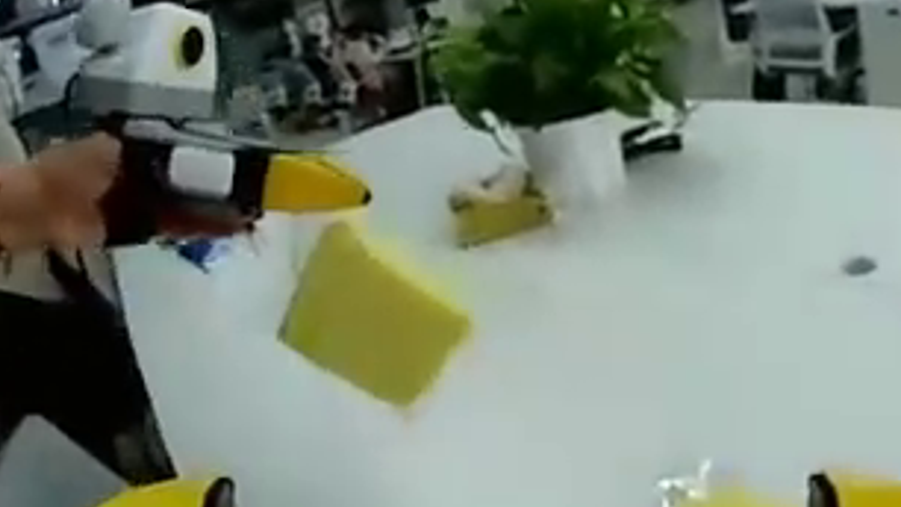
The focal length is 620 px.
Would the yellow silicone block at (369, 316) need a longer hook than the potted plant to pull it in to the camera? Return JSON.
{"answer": "no"}
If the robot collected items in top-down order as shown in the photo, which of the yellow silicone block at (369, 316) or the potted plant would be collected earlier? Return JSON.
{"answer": "the potted plant"}
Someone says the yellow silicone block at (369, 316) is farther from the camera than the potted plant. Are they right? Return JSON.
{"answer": "no"}
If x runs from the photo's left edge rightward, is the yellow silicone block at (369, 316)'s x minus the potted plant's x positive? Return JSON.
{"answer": "no"}
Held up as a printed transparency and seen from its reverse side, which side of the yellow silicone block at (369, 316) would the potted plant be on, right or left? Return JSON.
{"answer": "left"}
